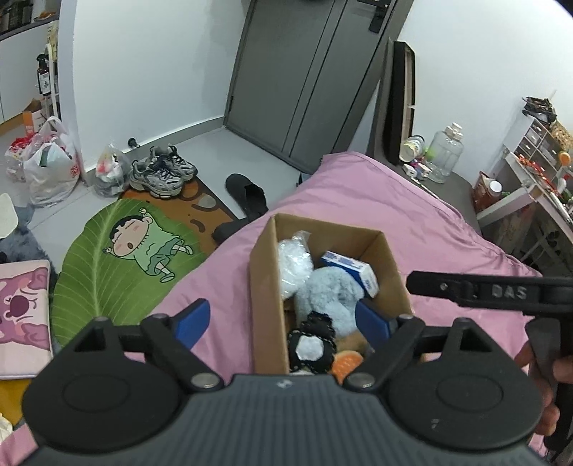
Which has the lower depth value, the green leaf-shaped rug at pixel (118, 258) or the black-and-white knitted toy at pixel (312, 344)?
The black-and-white knitted toy
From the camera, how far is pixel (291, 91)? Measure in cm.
125.2cm
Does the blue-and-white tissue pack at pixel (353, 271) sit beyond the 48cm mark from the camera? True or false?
False
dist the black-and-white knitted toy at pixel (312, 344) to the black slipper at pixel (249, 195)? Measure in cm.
91.2cm
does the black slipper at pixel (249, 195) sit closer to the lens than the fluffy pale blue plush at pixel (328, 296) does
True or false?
False
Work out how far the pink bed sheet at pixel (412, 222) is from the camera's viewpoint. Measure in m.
0.533m
